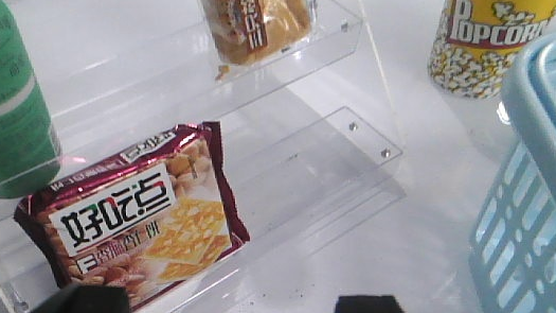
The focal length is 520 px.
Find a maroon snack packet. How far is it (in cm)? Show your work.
Location: (143, 219)
Endpoints: (50, 266), (227, 183)
Size in pixels = sqrt((227 - 50)^2 + (266 - 183)^2) = 195 px
Actual size ≈ 13.5 cm
Depth = focal length * actual size / size in pixels = 520 * 13.5 / 195 = 36.0 cm
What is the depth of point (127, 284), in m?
0.373
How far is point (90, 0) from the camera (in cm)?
67.6
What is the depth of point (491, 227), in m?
0.391
